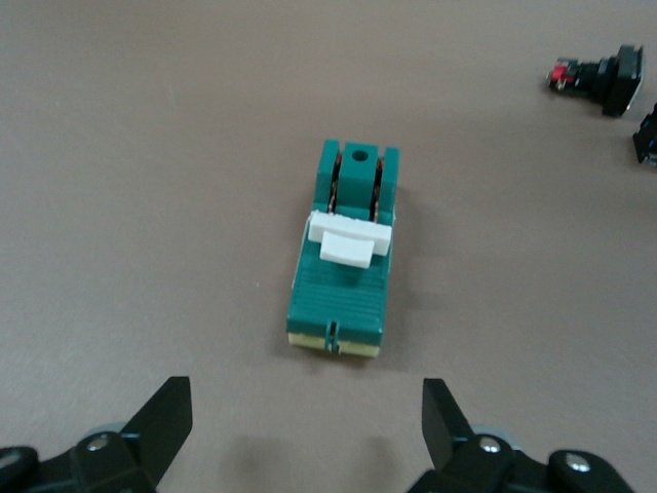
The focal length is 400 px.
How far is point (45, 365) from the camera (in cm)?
18.8
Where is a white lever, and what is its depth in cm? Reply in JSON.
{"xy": [349, 239], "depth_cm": 18.0}
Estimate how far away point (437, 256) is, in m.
0.23
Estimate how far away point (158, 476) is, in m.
0.12
